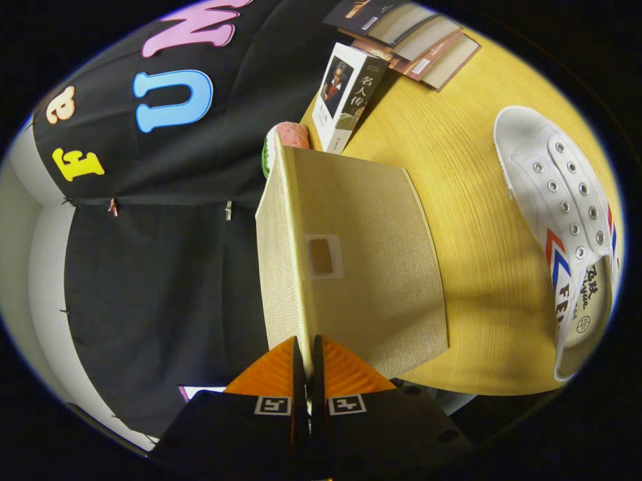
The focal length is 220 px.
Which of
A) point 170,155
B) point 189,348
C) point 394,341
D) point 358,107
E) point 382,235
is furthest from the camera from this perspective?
point 189,348

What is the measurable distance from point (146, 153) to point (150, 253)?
579 mm

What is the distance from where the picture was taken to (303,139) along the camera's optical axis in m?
0.56

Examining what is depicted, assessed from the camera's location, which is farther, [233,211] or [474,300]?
[233,211]

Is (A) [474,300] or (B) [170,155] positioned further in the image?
(B) [170,155]

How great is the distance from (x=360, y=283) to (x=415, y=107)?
0.30m

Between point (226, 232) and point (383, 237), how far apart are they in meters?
1.00

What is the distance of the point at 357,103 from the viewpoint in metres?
0.30

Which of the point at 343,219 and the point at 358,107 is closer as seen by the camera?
the point at 343,219

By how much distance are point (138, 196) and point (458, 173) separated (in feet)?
4.37

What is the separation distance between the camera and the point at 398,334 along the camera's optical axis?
18.6 cm

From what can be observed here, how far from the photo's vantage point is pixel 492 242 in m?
0.18

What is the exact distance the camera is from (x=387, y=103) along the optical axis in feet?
0.96

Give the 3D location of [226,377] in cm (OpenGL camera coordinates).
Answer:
(-47.2, -79.9, -82.7)

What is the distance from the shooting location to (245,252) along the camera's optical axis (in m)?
1.05

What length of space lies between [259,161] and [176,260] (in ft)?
2.26

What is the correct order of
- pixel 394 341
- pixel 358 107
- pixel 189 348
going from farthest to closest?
pixel 189 348 > pixel 358 107 > pixel 394 341

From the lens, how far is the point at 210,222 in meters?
1.04

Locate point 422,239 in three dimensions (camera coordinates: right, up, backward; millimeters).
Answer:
(121, 2, -242)

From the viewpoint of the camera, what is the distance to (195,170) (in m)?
0.85

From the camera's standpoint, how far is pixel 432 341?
202mm

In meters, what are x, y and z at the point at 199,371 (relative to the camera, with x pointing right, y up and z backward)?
(-0.607, -0.756, -0.791)

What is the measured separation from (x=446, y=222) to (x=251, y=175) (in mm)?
940
